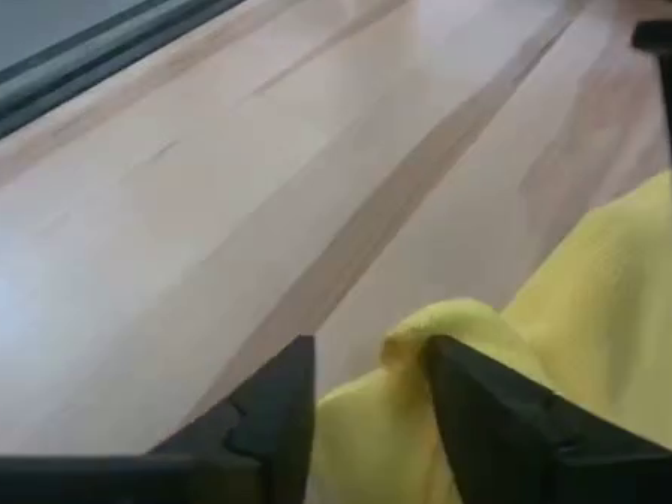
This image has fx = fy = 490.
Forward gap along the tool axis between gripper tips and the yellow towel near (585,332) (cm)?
2.3 centimeters.
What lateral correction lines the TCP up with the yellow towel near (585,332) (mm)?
Right by 61 millimeters.
